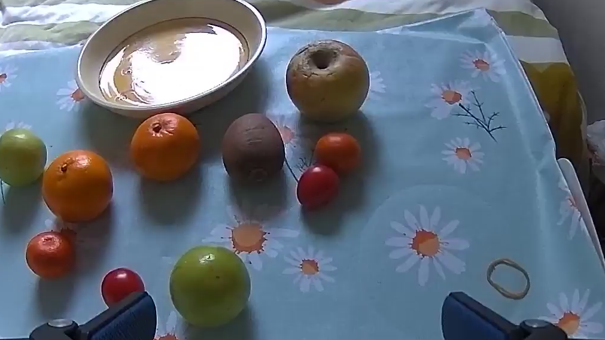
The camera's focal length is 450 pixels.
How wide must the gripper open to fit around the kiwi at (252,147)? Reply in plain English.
To fit around the kiwi at (252,147), the fingers should spread 50 millimeters.
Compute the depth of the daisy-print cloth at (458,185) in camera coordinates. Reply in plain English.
The scene depth at the daisy-print cloth at (458,185) is 359 millimeters.
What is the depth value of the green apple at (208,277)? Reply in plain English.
The distance from the camera to the green apple at (208,277) is 267 millimeters.
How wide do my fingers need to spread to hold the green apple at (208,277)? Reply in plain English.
The estimated width of the green apple at (208,277) is 51 millimeters.
